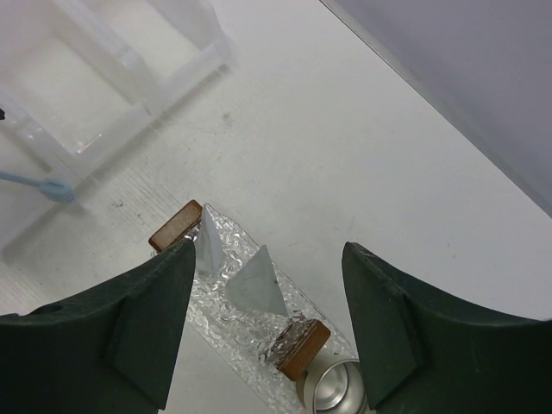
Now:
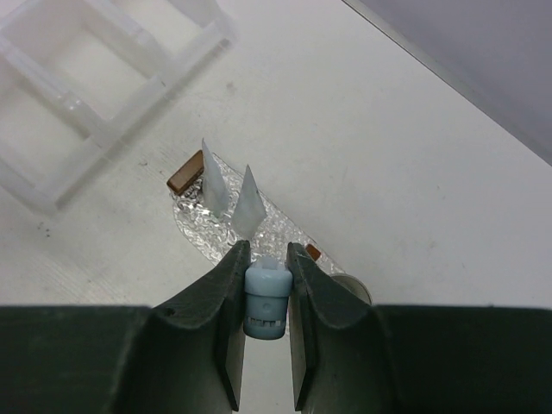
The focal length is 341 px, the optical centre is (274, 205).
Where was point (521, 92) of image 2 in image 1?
[534, 146]
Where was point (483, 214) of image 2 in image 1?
[495, 275]
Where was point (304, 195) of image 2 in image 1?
[305, 249]
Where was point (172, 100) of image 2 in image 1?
[158, 129]
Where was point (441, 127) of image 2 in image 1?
[452, 177]
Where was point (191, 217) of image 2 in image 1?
hidden
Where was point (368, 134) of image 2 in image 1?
[377, 182]
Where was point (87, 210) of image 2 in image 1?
[43, 260]
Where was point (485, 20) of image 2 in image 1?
[506, 69]
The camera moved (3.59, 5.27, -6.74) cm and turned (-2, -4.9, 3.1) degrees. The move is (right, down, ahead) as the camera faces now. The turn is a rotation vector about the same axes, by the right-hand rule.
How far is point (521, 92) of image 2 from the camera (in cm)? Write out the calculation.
Same point in image 1: (534, 146)
Lens distortion: small
Corrected for the turn = (534, 146) rotated by (2, 4.9, -3.1) degrees = (581, 113)
Disparity in x = 581 - 521 = 60 px
Pixels from centre = 581 - 274 = 307 px
Depth = (focal length × move right - pixels from centre × move ahead) / disparity = (341 × 3.59 - 307 × (-6.74)) / 60 = (1224.19 - (-2069.18)) / 60 = 3293.37 / 60 = 54.9 cm
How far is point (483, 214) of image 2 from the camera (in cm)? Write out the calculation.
Same point in image 1: (495, 275)
Lens distortion: small
Corrected for the turn = (495, 275) rotated by (2, 4.9, -3.1) degrees = (541, 253)
Disparity in x = 541 - 483 = 58 px
Pixels from centre = 541 - 274 = 267 px
Depth = (focal length × move right - pixels from centre × move ahead) / disparity = (341 × 3.59 - 267 × (-6.74)) / 58 = (1224.19 - (-1799.58)) / 58 = 3023.77 / 58 = 52.1 cm
